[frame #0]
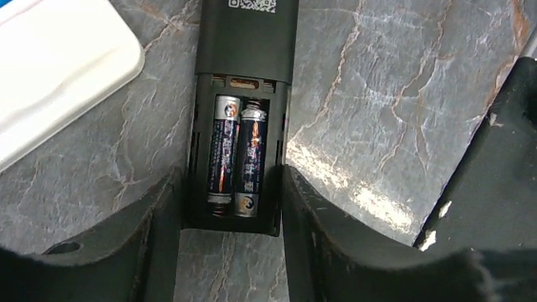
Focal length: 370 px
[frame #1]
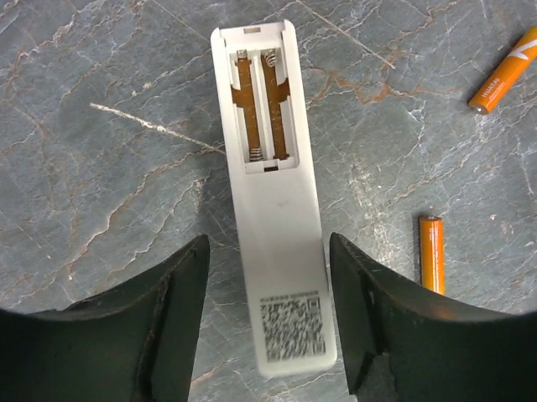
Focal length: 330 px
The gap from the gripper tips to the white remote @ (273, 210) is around 1.8 centimeters.
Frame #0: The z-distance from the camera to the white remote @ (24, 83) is 13.1 centimeters.
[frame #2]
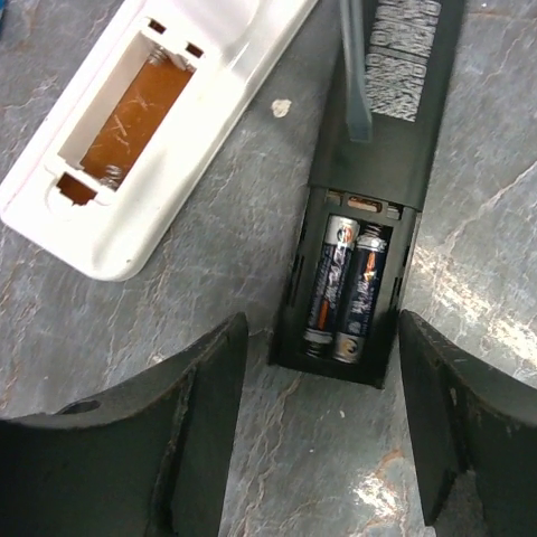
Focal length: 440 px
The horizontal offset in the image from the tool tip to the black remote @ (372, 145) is 1.7 centimeters right.
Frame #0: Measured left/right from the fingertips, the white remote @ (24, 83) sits 7.3 centimeters left.
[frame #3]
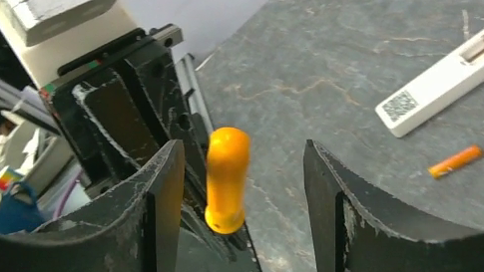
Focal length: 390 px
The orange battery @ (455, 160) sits 24.4 centimeters from the gripper's fingertips.
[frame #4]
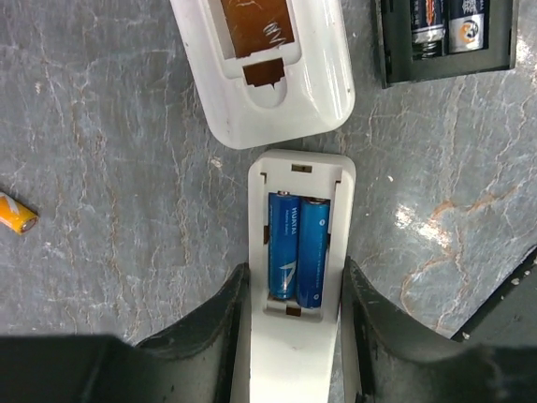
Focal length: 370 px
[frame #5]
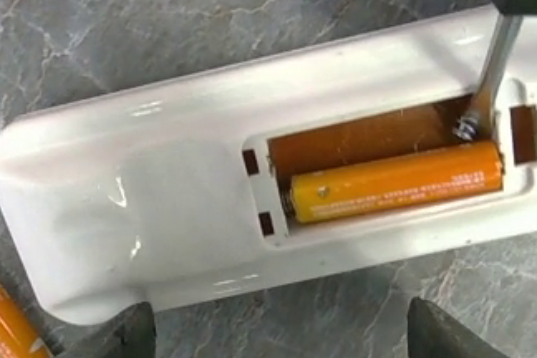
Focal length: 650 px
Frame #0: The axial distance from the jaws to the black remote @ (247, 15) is 4.7 centimeters.
